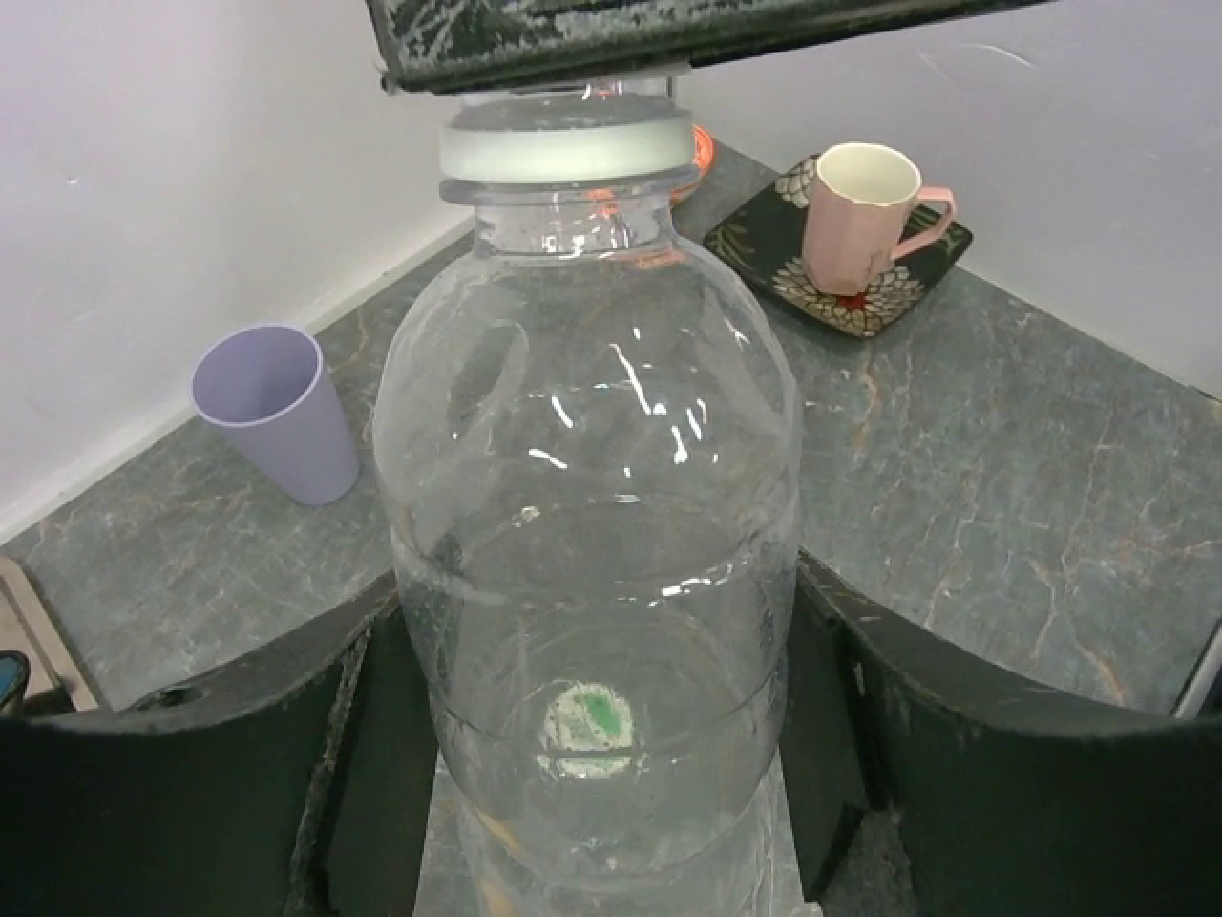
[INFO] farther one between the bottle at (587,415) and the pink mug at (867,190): the pink mug
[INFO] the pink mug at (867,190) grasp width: 11 centimetres
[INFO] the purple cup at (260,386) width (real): 7 centimetres
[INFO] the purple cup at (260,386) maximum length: 13 centimetres
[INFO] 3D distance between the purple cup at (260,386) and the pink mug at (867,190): 50 centimetres
